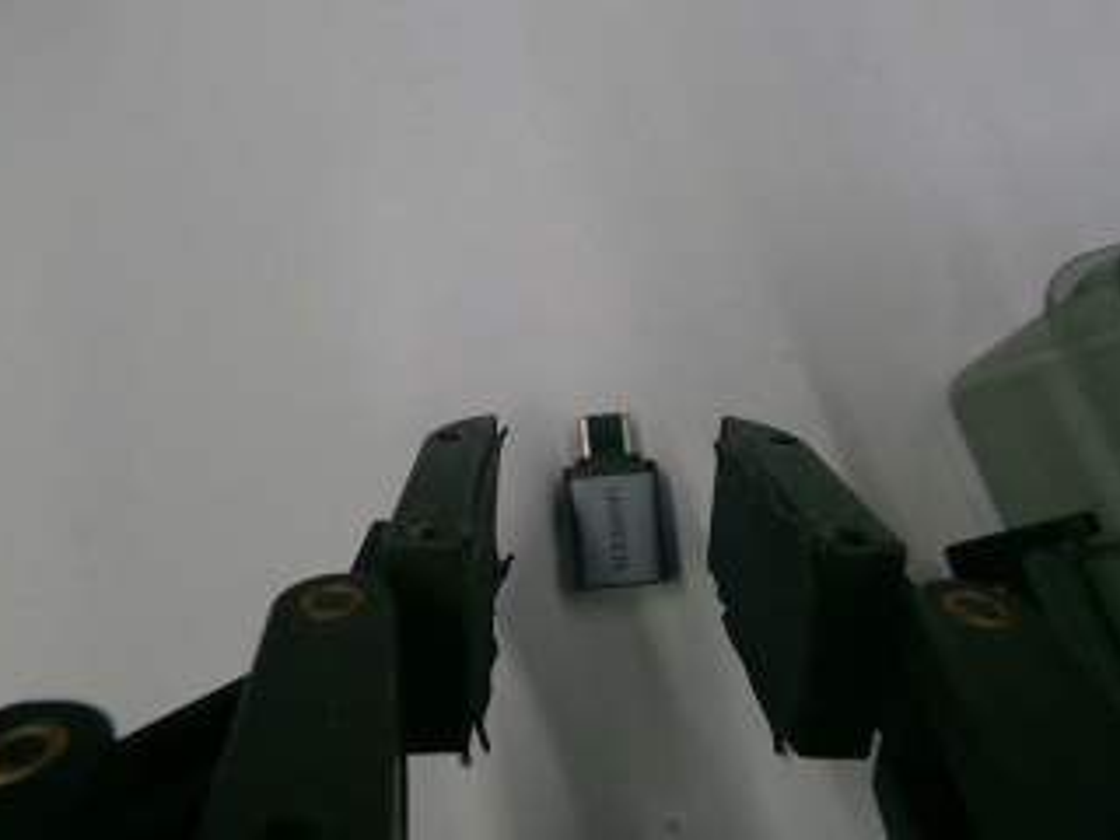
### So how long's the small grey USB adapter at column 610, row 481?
roughly 2.6 centimeters

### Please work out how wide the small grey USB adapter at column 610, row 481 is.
roughly 1.3 centimeters

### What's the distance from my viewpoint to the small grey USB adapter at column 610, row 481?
roughly 11.3 centimeters

